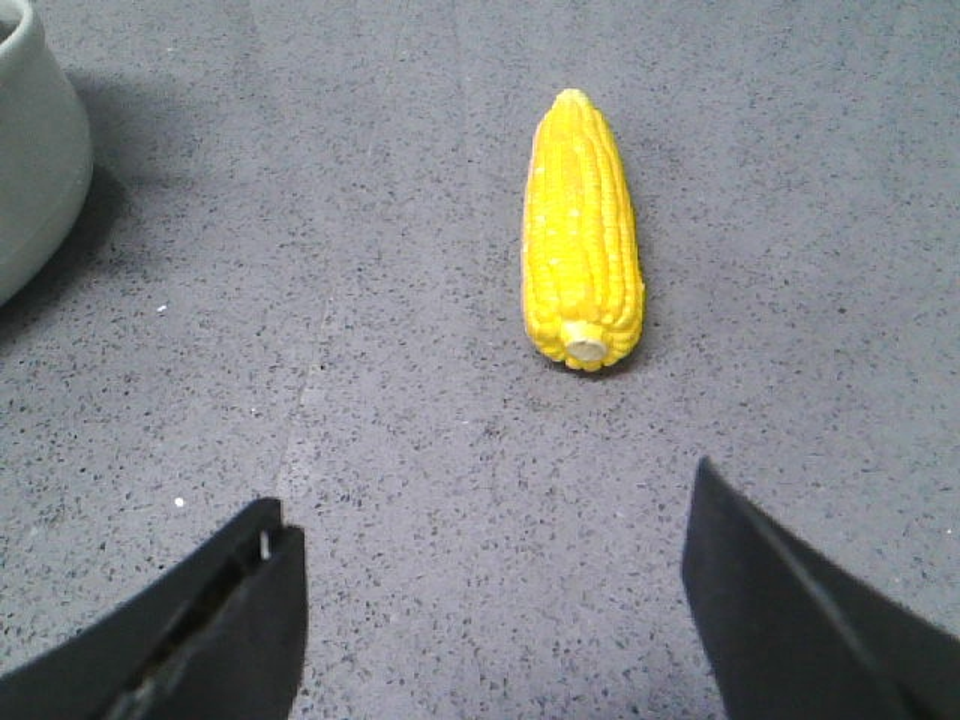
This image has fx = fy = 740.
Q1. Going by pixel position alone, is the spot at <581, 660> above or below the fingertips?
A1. below

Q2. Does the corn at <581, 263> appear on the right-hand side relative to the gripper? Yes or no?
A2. yes

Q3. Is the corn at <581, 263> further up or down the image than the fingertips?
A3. up

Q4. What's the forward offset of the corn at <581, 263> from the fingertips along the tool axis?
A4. 193 millimetres

